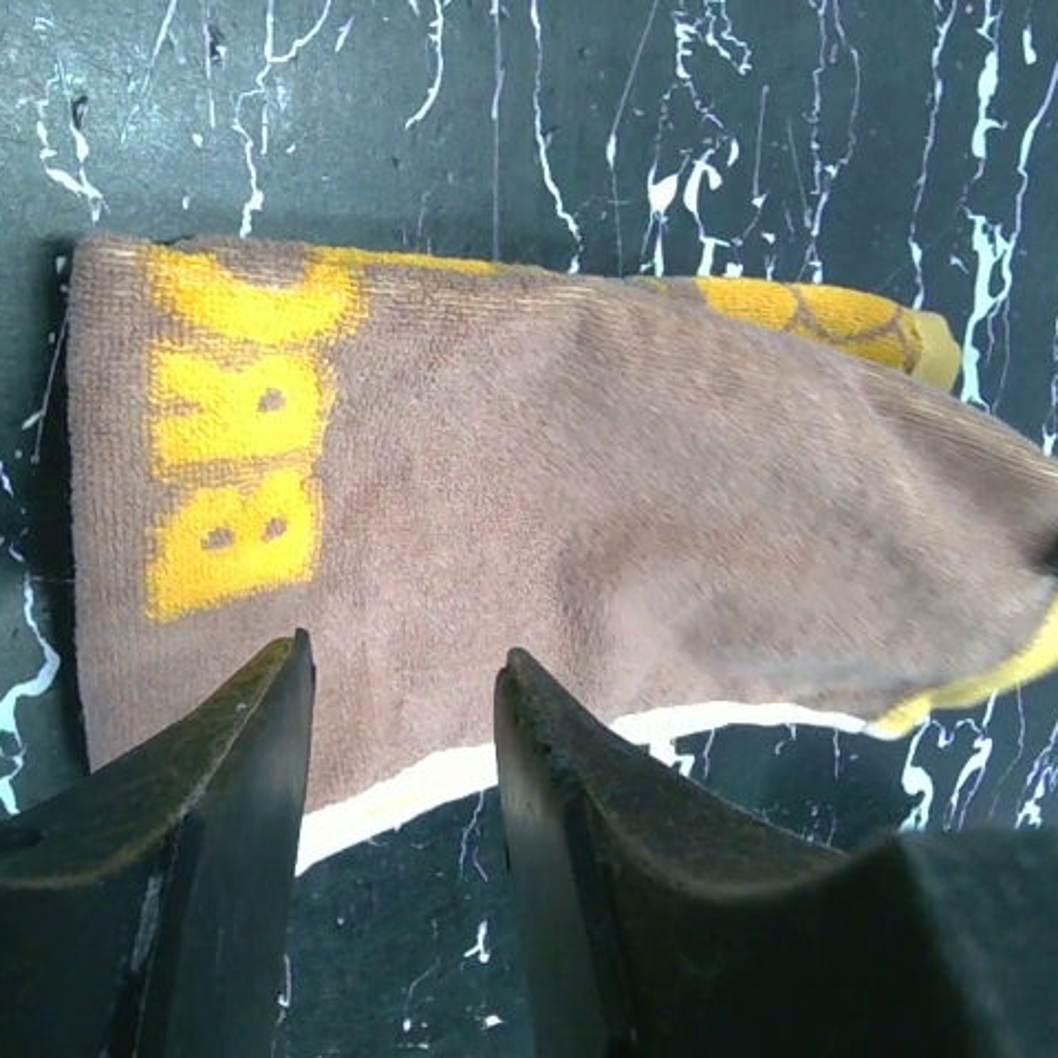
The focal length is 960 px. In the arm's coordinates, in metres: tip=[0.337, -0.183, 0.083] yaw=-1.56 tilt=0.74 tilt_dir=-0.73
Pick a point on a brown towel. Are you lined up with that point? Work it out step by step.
Brown towel: pixel (450, 461)
Where the gripper would land if it went straight down: (275, 562)
Offset right in the picture ≈ 0.040 m
Offset up in the picture ≈ 0.015 m
Picture right, in the arm's axes = (cos(yaw), sin(yaw)) = (cos(-1.56), sin(-1.56)) = (0.011, -1.000)
Picture up, in the arm's axes = (-sin(yaw), cos(yaw)) = (1.000, 0.011)
Move = offset right · picture right + offset up · picture up = 0.040 · (0.011, -1.000) + 0.015 · (1.000, 0.011) = (0.015, -0.040) m
New position = tip + move = (0.337, -0.183) + (0.015, -0.040) = (0.352, -0.223) m
Length of the move = √(0.015² + (-0.040)²) = 0.043 m
Lined up (within 0.02 m)? 0.043 ≥ 0.02, so no
